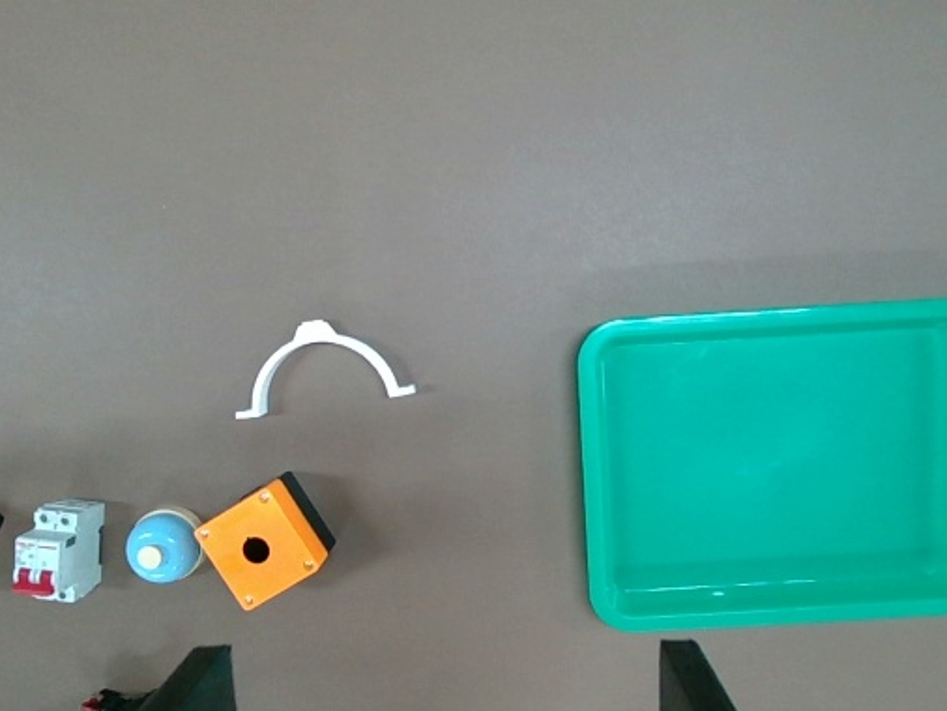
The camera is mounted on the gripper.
Give your best guess for how wide the breaker at 55,567 is.
roughly 0.065 m
